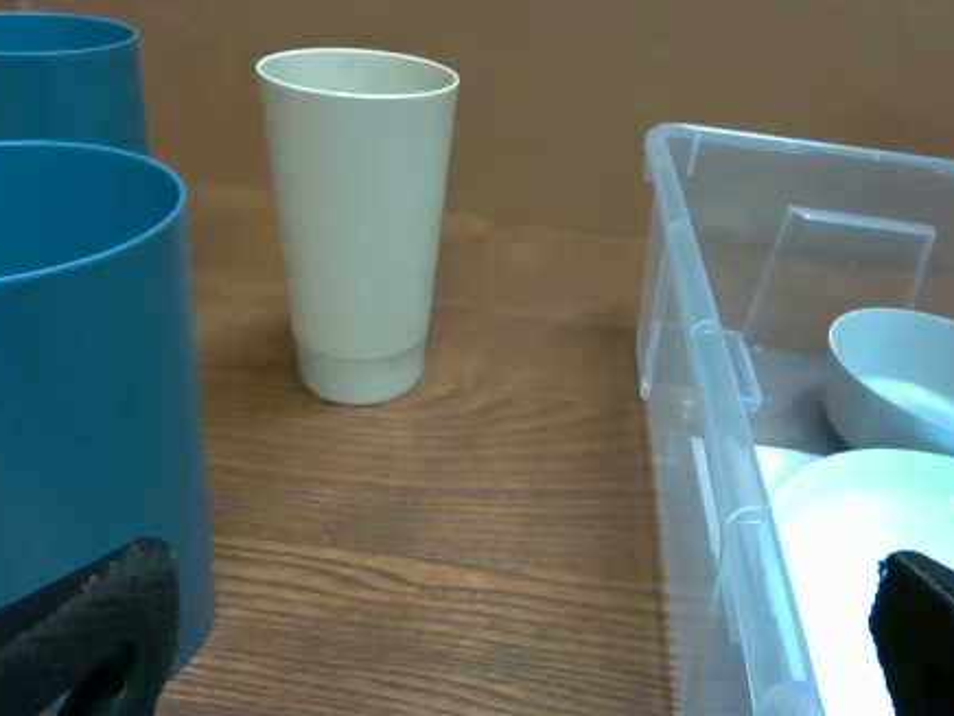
Query: The container located at <808, 231> lands on which side, left or right, if the image is flipped side-to-side?
A. right
B. left
Result: B
Query: If you ran np.flipud on the photo, which side would the container located at <808, 231> appear on, right or left?
A. right
B. left
Result: A
